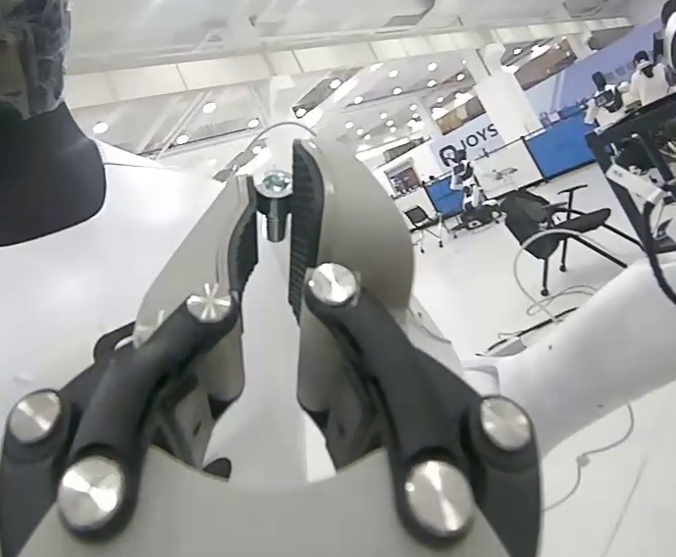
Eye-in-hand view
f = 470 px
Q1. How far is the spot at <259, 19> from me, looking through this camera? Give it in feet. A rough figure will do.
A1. 16

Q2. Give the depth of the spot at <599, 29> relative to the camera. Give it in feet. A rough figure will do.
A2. 22

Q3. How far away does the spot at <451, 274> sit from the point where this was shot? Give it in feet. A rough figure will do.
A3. 16

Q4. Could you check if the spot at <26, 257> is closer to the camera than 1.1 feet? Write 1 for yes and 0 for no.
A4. 1

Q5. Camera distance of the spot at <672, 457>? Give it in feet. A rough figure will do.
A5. 6

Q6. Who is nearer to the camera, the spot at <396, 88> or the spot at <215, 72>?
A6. spot at <215, 72>

